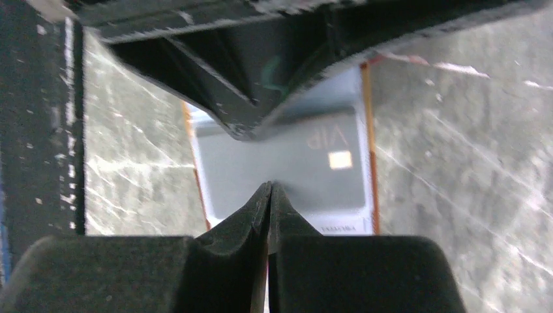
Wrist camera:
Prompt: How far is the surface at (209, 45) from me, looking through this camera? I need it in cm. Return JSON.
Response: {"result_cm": 8.4}

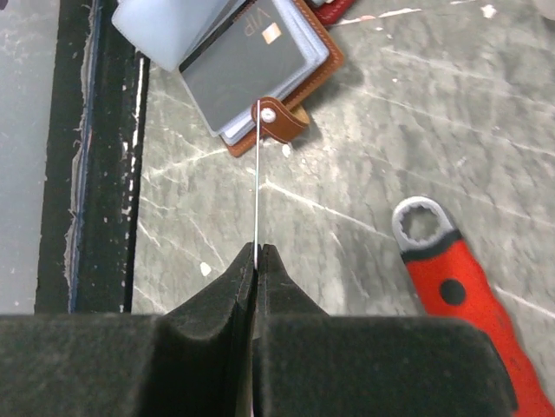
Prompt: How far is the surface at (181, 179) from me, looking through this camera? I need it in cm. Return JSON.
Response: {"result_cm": 29.8}

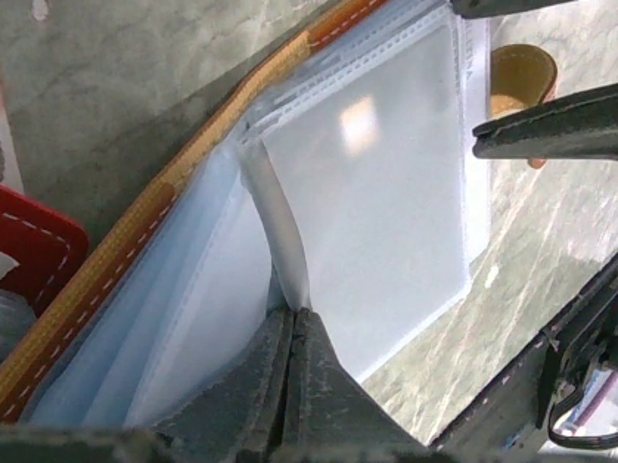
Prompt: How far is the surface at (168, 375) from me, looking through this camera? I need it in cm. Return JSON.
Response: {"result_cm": 9.4}

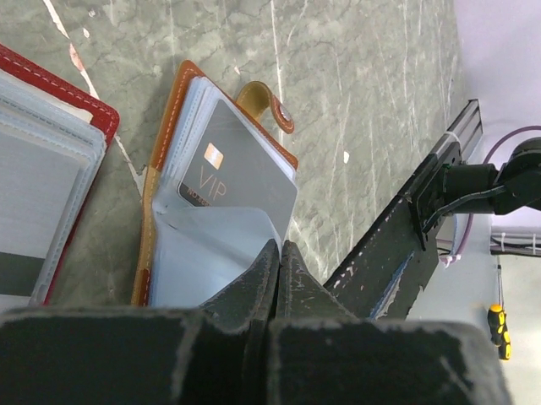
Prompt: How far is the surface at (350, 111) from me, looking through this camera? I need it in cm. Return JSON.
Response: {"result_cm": 30.6}

